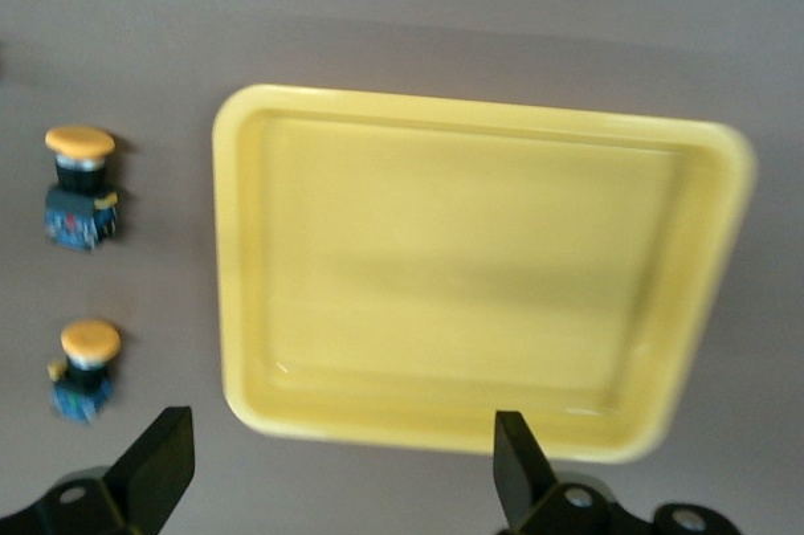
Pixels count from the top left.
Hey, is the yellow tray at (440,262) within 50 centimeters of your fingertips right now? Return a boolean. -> true
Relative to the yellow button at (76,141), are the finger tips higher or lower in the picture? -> lower
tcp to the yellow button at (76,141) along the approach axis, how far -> approx. 7.0 inches
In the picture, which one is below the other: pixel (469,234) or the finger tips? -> the finger tips
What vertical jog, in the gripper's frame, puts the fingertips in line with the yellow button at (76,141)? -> up: 4.0 inches
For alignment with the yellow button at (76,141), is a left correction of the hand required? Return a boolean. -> true
